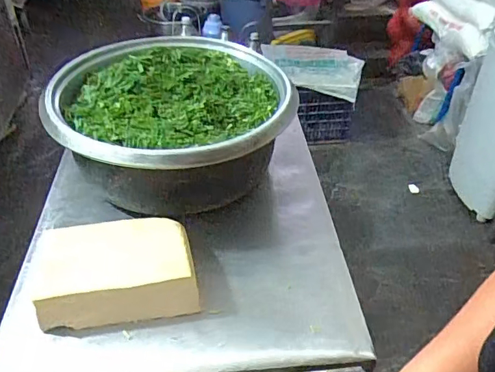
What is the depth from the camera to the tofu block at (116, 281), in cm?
66.0
